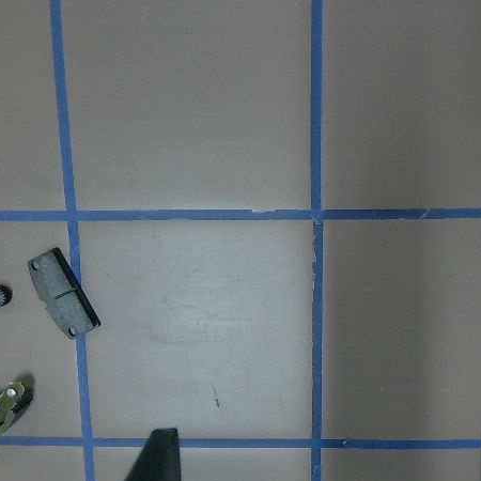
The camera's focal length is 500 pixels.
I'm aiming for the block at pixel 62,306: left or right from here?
left

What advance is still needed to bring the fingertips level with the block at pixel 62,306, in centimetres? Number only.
32.8

